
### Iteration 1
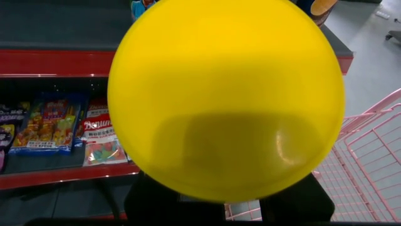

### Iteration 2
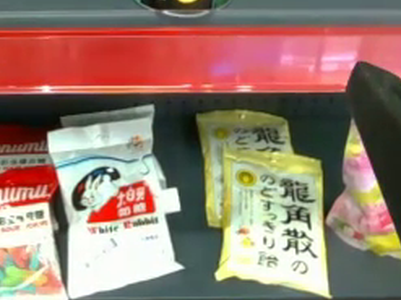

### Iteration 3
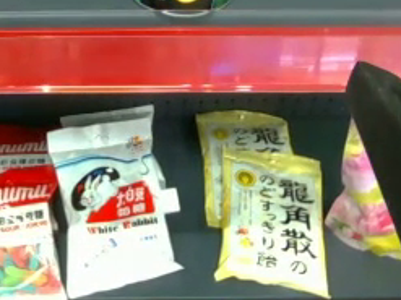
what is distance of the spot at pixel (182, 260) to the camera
around 0.690 m

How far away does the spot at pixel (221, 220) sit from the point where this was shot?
around 0.726 m

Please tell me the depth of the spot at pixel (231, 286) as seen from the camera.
around 0.680 m

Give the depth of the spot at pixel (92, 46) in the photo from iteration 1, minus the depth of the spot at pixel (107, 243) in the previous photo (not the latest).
-0.344 m

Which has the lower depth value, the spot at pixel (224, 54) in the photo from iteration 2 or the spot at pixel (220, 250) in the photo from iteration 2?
the spot at pixel (224, 54) in the photo from iteration 2

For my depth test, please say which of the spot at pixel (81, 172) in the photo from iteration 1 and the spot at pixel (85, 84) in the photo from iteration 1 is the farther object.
the spot at pixel (85, 84) in the photo from iteration 1

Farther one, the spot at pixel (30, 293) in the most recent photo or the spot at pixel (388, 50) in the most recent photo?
the spot at pixel (30, 293) in the most recent photo

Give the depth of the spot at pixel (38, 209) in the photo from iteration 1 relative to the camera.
around 0.877 m

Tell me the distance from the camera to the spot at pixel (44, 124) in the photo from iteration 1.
around 0.655 m

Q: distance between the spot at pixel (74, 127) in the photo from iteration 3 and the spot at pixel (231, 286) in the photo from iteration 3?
around 0.282 m

